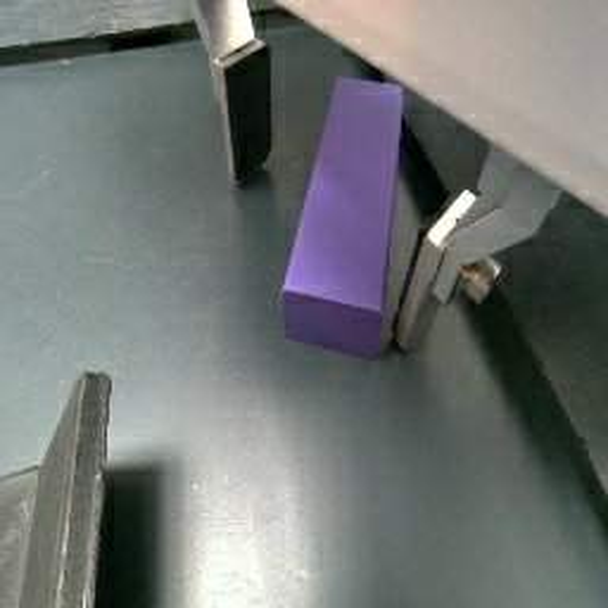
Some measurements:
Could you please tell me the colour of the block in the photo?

Purple

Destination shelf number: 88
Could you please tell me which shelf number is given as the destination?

The destination is shelf number 88.

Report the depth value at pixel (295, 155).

18.1 cm.

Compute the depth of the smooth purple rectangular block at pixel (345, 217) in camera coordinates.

13.0 cm.

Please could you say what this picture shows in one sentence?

The picture shows a purple rectangular block on a dark grey surface, with gripper fingers on either side of it.

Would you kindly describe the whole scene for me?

A long purple block lies on a smooth, dark grey surface, between two metal gripper fingers. A dark, upright piece stands at the lower left, and a pale, smooth part covers the upper right corner. Light reflects off the surface near the bottom.

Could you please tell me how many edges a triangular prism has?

Nine edges

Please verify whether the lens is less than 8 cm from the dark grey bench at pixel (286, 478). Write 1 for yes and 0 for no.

0

